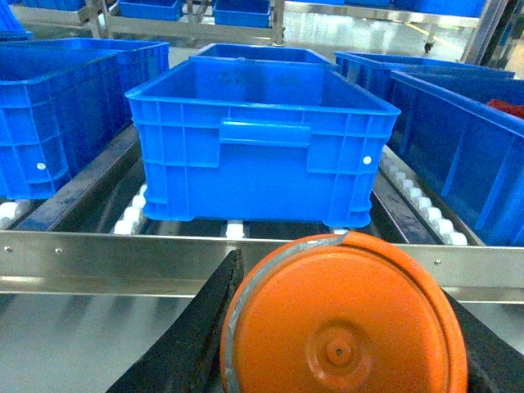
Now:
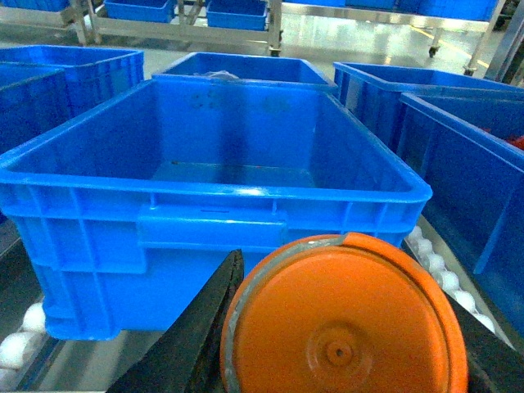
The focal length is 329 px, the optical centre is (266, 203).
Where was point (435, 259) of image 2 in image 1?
[415, 191]
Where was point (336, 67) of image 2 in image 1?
[337, 55]
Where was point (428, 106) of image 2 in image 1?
[410, 77]
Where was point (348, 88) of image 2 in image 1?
[347, 73]
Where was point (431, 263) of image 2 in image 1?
[411, 193]
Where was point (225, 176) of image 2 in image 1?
hidden
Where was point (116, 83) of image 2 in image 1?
[151, 68]
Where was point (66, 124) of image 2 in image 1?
[152, 79]
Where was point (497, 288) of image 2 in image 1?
[457, 203]
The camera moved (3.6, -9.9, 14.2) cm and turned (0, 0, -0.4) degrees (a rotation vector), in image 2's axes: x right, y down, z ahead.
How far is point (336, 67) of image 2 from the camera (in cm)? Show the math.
In image 1: (337, 55)
Lens distortion: small
Corrected for the turn = (337, 55) rotated by (0, 0, 0.4) degrees = (338, 55)
Parallax in y = 55 - 67 = -12 px
Pixels from centre = 55 - 203 = -148 px
Depth = (focal length * move down - pixels from centre * move ahead) / parallax = (329 * (-9.9) - (-148) * 14.2) / (-12) = (-3257.1 - (-2101.6)) / (-12) = -1155.5 / (-12) = 96.3 cm
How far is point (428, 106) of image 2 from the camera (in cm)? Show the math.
In image 1: (410, 77)
Lens distortion: small
Corrected for the turn = (410, 77) rotated by (0, 0, 0.4) degrees = (411, 78)
Parallax in y = 78 - 106 = -28 px
Pixels from centre = 78 - 203 = -125 px
Depth = (focal length * move down - pixels from centre * move ahead) / parallax = (329 * (-9.9) - (-125) * 14.2) / (-28) = (-3257.1 - (-1775)) / (-28) = -1482.1 / (-28) = 52.9 cm
